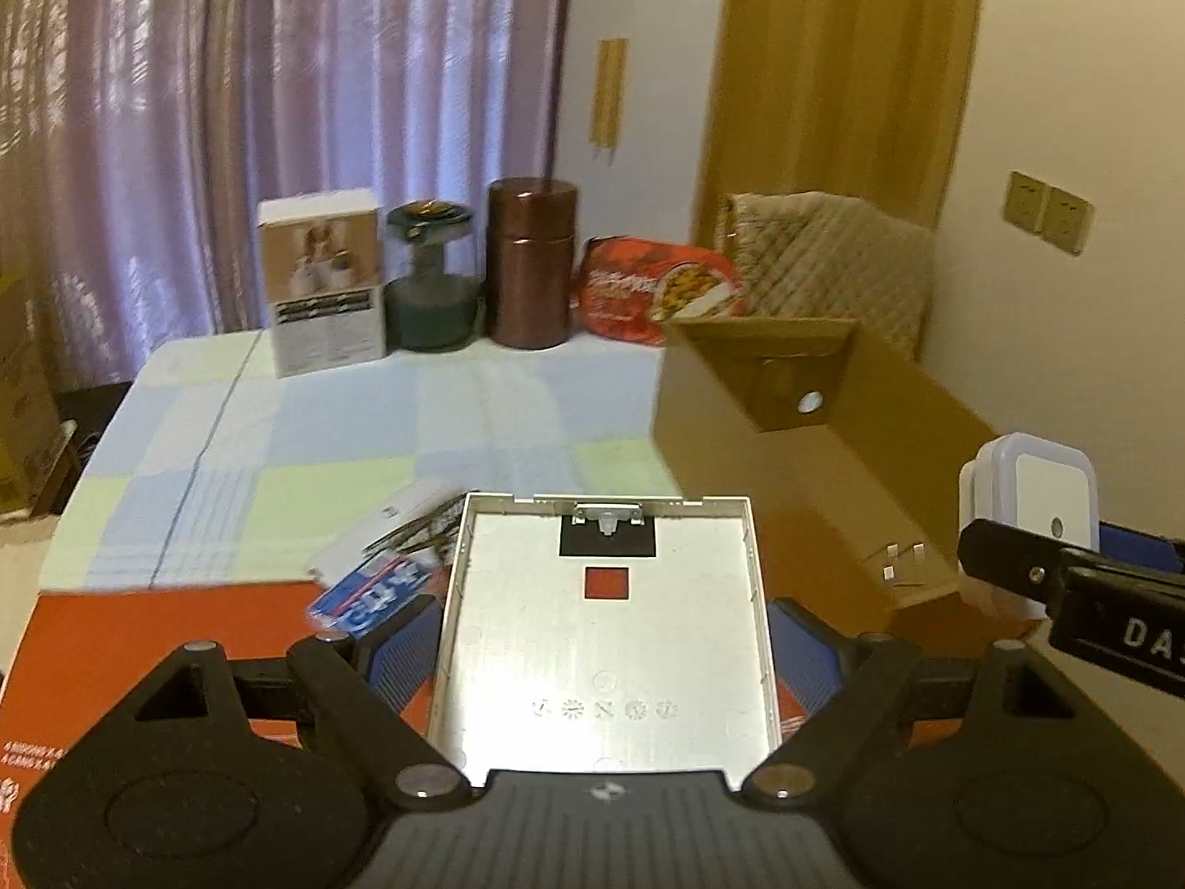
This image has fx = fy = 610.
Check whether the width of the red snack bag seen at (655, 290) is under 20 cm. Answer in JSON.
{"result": true}
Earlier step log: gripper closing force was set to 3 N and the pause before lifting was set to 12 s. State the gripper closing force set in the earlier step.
3 N
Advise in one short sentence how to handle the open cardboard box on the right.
Grip it gently by a side wall and keep it upright so the thin cardboard does not bend and the contents stay inside.
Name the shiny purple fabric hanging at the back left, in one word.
Curtain
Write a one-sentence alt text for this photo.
A gripper reaches over a table where a shallow pale tray sits beside an open cardboard box, with containers and packages at the far end.
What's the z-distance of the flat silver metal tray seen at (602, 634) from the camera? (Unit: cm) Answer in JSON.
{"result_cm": 15.4}
